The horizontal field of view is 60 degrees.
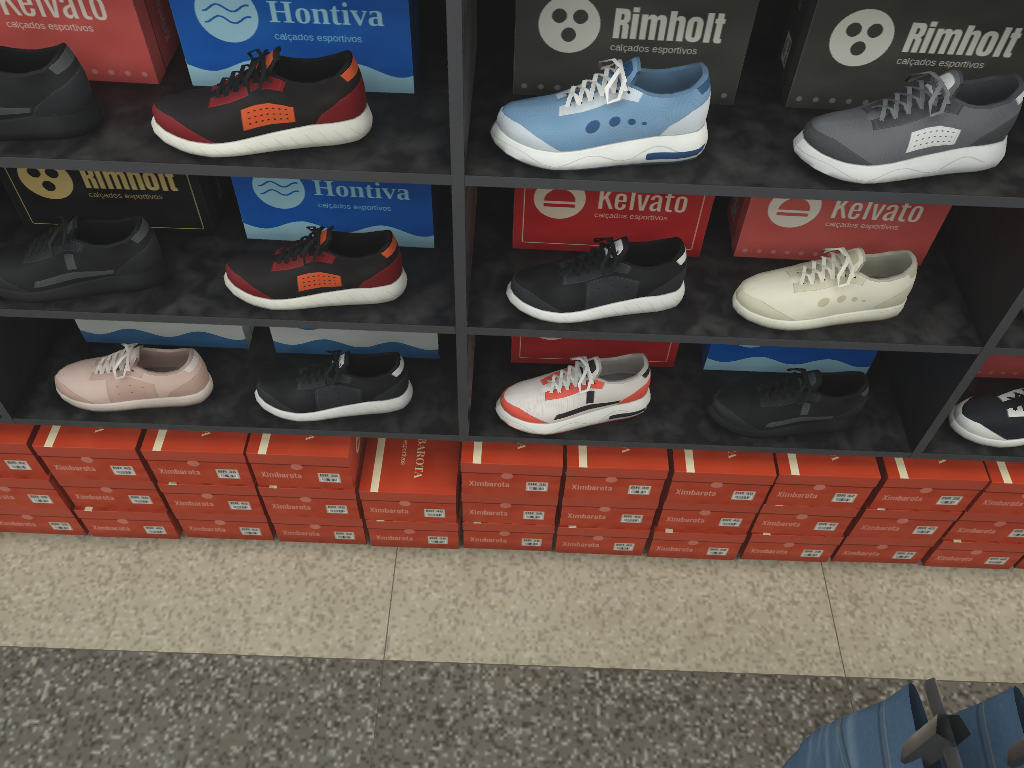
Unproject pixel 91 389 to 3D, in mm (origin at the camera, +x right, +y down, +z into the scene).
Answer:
(-773, 10, 1626)

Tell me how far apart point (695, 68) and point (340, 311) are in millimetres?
655

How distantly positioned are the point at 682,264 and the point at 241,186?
0.724 m

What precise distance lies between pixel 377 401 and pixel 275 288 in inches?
13.14

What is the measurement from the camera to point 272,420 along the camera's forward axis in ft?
5.448

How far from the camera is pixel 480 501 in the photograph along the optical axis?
1838 mm

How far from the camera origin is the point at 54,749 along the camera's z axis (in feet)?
5.587

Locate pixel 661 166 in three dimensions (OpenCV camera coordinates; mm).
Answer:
(204, -297, 1209)

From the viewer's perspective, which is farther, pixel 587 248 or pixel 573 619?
pixel 573 619

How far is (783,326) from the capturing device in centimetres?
142.2

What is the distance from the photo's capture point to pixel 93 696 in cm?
176.8

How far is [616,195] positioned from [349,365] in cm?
59.8

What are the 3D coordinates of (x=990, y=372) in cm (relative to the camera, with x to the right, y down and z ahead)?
(95.5, -2.3, 176.6)

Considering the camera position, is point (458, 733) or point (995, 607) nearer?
point (458, 733)

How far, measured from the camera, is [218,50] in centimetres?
125.1

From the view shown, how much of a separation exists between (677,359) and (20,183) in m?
1.220

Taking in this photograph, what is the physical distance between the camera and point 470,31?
119.4 cm

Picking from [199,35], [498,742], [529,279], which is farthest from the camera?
[498,742]

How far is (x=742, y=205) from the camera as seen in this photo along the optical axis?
1500 millimetres

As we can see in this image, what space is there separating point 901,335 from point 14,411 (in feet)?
5.187

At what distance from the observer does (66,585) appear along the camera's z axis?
6.283ft

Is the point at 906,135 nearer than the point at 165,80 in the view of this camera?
Yes

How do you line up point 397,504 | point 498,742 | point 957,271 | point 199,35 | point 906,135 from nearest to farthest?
point 906,135
point 199,35
point 957,271
point 498,742
point 397,504
